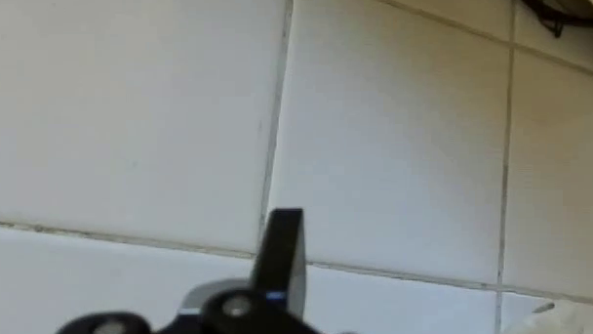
Q1. Guess how far the spot at column 261, row 127 is from the lens.
A1. 0.258 m

Q2. Estimate, in the real 3D scene, the distance from the spot at column 261, row 127 to the spot at column 369, row 155.
A2. 0.045 m

Q3. Is the spot at column 567, row 106 less than 0.1 m away from where the picture was taken? Yes or no?
A3. no

Q4. Along the viewing direction, how far away is the spot at column 369, row 155?
A4. 0.276 m

Q5. Please report the distance between the lens and the spot at column 21, row 134.
A5. 0.224 m

Q6. Give an estimate of the distance between the spot at column 256, row 35 and the spot at column 308, row 103.
A6. 0.031 m

Q7. the spot at column 42, row 159 further from lens than the spot at column 308, row 103
Yes or no?
A7. no

Q8. What's the camera's distance to the spot at column 256, row 35?
A8. 0.261 m

